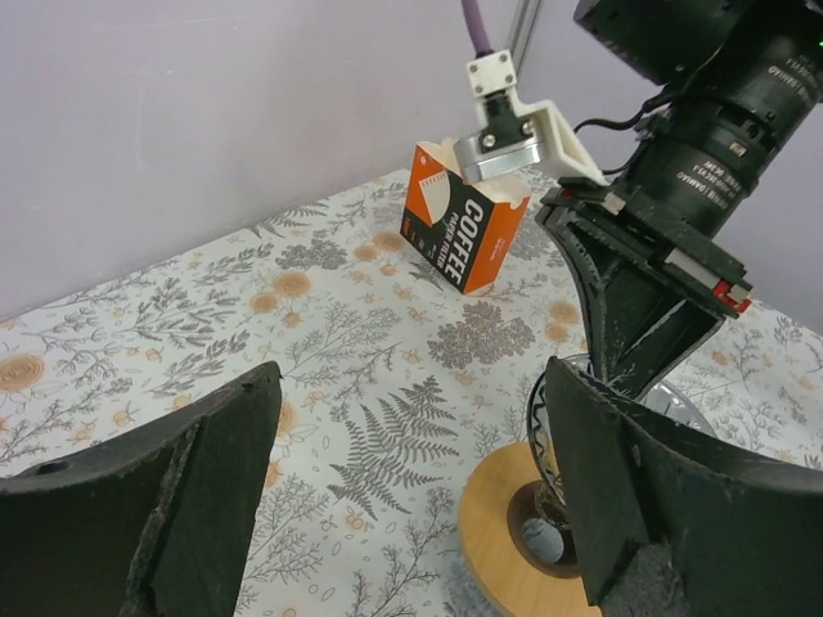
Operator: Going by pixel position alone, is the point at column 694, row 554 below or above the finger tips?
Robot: below
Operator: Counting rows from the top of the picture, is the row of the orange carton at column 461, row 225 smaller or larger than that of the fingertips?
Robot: smaller
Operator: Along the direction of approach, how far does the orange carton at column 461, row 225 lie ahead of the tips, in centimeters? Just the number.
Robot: 36.0
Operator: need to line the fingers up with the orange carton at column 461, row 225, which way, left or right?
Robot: right
